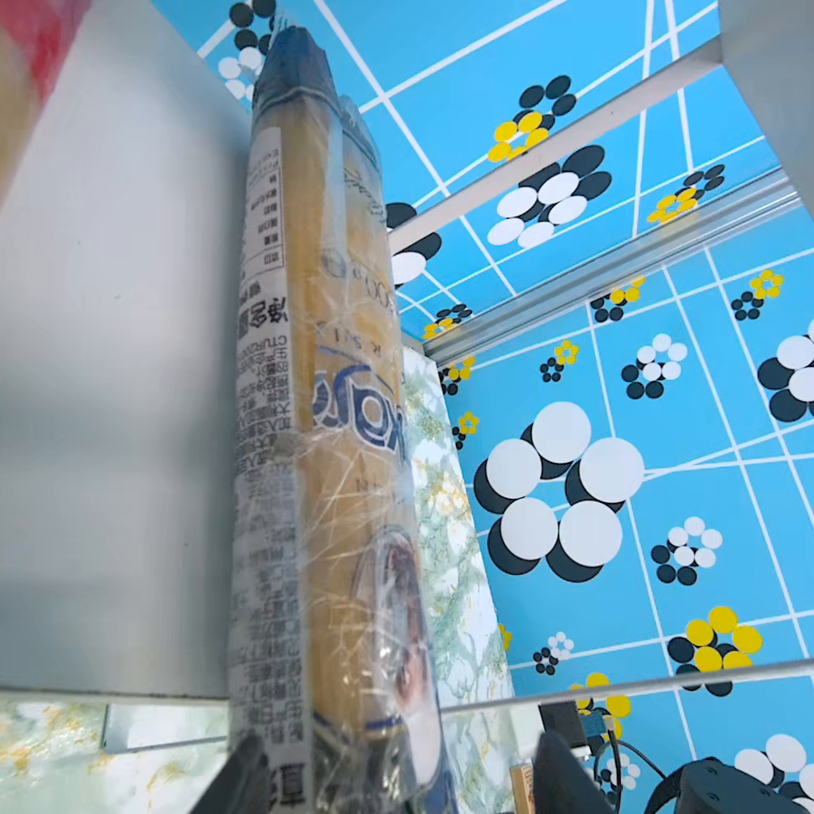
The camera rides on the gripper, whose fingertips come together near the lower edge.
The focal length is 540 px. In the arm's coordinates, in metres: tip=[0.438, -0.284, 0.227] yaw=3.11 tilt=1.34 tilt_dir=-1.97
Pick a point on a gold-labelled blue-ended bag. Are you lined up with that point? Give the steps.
Gold-labelled blue-ended bag: at (327, 504)
Going straight down, the gripper lands at: (331, 772)
Error right in the image: about -0.011 m
Error up in the image: about 0.049 m
Image right, in the arm's axes = (cos(yaw), sin(yaw)) = (cos(3.11), sin(3.11)) = (-1.000, 0.032)
Image up, in the arm's axes = (-sin(yaw), cos(yaw)) = (-0.032, -1.000)
Move = error right * image right + error up * image up = -0.011 * (-1.000, 0.032) + 0.049 * (-0.032, -1.000) = (0.009, -0.049) m
Goal = tip + move = (0.438, -0.284) + (0.009, -0.049) = (0.447, -0.333) m
Distance to move = sqrt(0.009^2 + (-0.049)^2) = 0.050 m
Lined up (within 0.02 m)? 0.050 >= 0.02, so no
